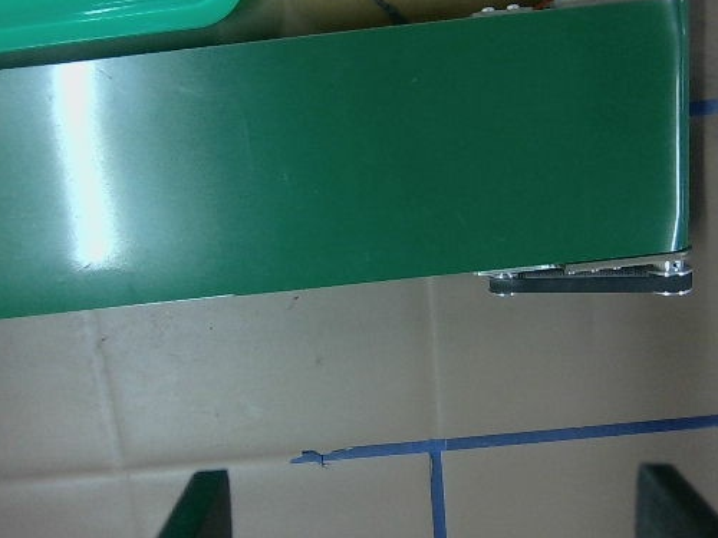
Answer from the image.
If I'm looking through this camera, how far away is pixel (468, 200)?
0.393 meters

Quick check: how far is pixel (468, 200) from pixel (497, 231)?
0.026 meters

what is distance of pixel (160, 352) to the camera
0.504 meters

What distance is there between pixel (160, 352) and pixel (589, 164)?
0.330 meters

